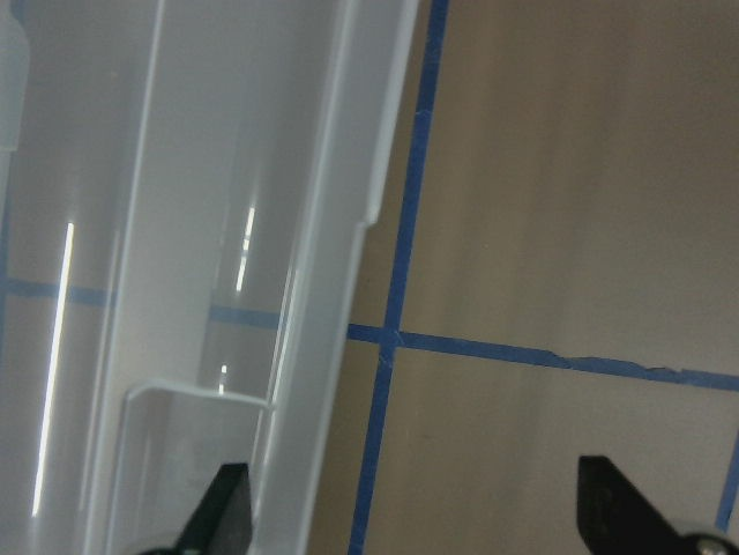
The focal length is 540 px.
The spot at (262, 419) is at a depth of 335 mm.
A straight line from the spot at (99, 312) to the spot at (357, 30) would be 226 mm long.
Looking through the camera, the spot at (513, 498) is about 347 mm away.
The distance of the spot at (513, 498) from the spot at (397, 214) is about 198 mm.
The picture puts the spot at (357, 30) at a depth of 309 mm.
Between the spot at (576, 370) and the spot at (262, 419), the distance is 199 mm.
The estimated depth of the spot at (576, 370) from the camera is 337 mm.
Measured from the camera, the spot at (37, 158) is 312 mm away.
